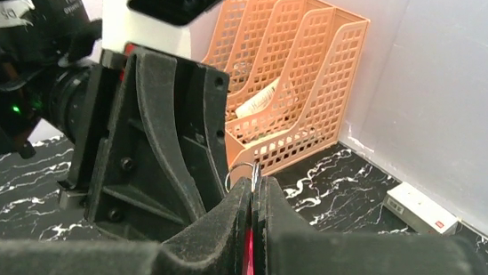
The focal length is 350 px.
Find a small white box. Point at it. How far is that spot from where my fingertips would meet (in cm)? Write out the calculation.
Where the fingertips would meet: at (254, 182), depth: about 14.9 cm
Small white box: at (421, 214), depth: about 58.2 cm
Forward = object depth - fingertip depth = 58.2 - 14.9 = 43.3 cm
Right of the fingertips: about 25.6 cm
Down from the fingertips: about 10.3 cm
Total distance = sqrt(forward^2 + right^2 + down^2) = sqrt(43.3^2 + 25.6^2 + 10.3^2) = 51.3 cm
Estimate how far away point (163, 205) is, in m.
0.18
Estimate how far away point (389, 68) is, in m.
0.67
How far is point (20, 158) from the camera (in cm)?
63.7
